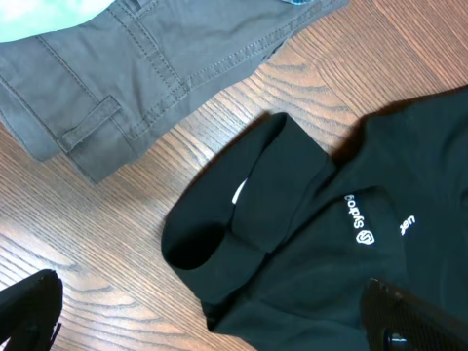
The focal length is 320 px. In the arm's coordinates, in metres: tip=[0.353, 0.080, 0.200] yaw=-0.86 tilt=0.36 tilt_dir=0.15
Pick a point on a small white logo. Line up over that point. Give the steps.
Small white logo: pixel (365, 238)
Going straight down, the gripper lands at: (169, 178)
Offset right in the picture: about 0.189 m
Offset up in the picture: about -0.058 m
Picture right, in the arm's axes = (cos(yaw), sin(yaw)) = (cos(-0.86), sin(-0.86)) = (0.652, -0.758)
Picture up, in the arm's axes = (-sin(yaw), cos(yaw)) = (0.758, 0.652)
Move = offset right * picture right + offset up * picture up = 0.189 * (0.652, -0.758) + (-0.058) * (0.758, 0.652) = (0.079, -0.181) m
New position = tip + move = (0.353, 0.080) + (0.079, -0.181) = (0.432, -0.101) m
Distance to move = sqrt(0.079^2 + (-0.181)^2) = 0.197 m
Already lined up (within 0.02 m)? 0.197 >= 0.02, so no
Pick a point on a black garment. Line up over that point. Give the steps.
Black garment: pixel (389, 218)
Going straight down, the gripper lands at: (169, 178)
Offset right in the picture: about 0.219 m
Offset up in the picture: about -0.041 m
Picture right, in the arm's axes = (cos(yaw), sin(yaw)) = (cos(-0.86), sin(-0.86)) = (0.652, -0.758)
Picture up, in the arm's axes = (-sin(yaw), cos(yaw)) = (0.758, 0.652)
Move = offset right * picture right + offset up * picture up = 0.219 * (0.652, -0.758) + (-0.041) * (0.758, 0.652) = (0.112, -0.193) m
New position = tip + move = (0.353, 0.080) + (0.112, -0.193) = (0.465, -0.113) m
Distance to move = sqrt(0.112^2 + (-0.193)^2) = 0.223 m
Already lined up (within 0.02 m)? 0.223 >= 0.02, so no
